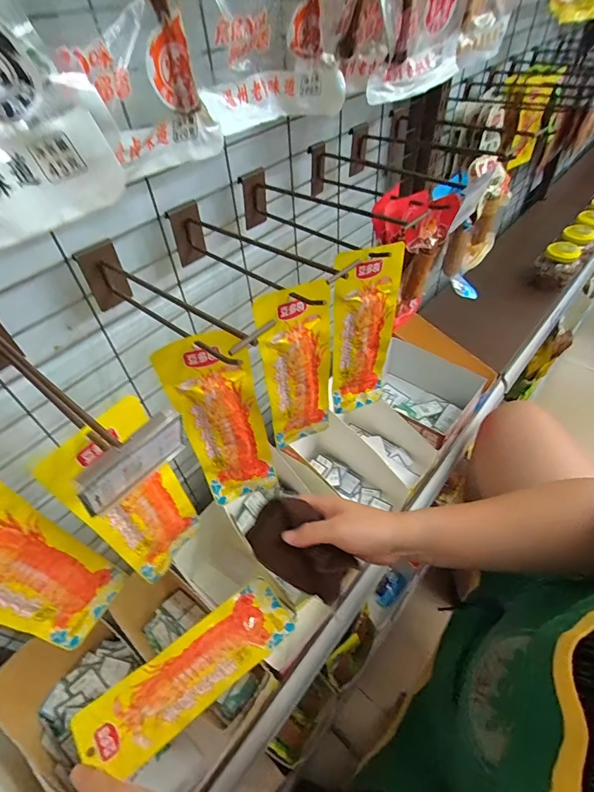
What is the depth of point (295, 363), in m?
0.417
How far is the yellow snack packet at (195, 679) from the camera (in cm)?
42.8
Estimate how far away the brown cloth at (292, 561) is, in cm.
39.8
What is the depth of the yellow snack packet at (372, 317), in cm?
46.7
